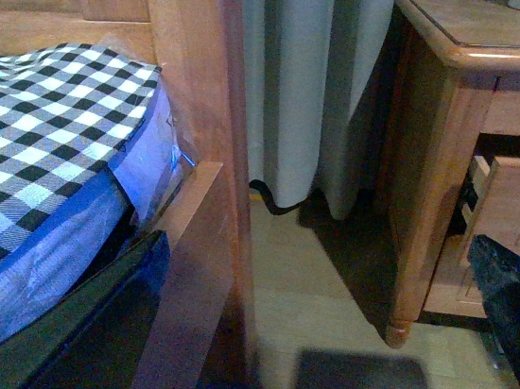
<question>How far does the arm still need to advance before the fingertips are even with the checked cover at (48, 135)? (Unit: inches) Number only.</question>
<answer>4.4</answer>
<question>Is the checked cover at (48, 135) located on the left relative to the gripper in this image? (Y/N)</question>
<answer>Y</answer>
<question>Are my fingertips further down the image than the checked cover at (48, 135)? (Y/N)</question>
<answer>Y</answer>
